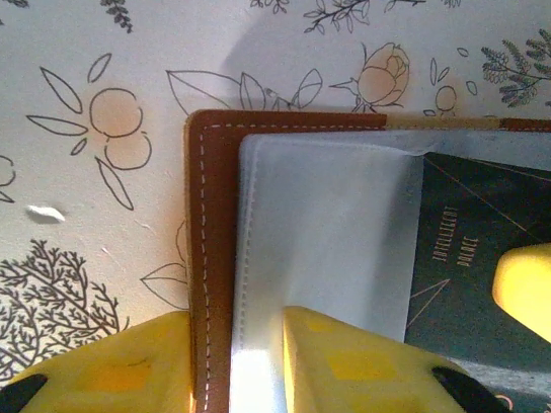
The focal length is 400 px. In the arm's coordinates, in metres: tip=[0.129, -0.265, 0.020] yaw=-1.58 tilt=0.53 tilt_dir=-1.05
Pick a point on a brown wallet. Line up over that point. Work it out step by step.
Brown wallet: pixel (214, 133)
Going straight down, the gripper lands at: (236, 326)
Error right in the image: about -0.002 m
Error up in the image: about 0.046 m
Image right, in the arm's axes = (cos(yaw), sin(yaw)) = (cos(-1.58), sin(-1.58)) = (-0.009, -1.000)
Image up, in the arm's axes = (-sin(yaw), cos(yaw)) = (1.000, -0.009)
Move = error right * image right + error up * image up = -0.002 * (-0.009, -1.000) + 0.046 * (1.000, -0.009) = (0.046, 0.002) m
Target = tip + move = (0.129, -0.265) + (0.046, 0.002) = (0.175, -0.263) m
Distance to move = sqrt(0.046^2 + 0.002^2) = 0.046 m
Lined up already (within 0.02 m)? 0.046 >= 0.02, so no
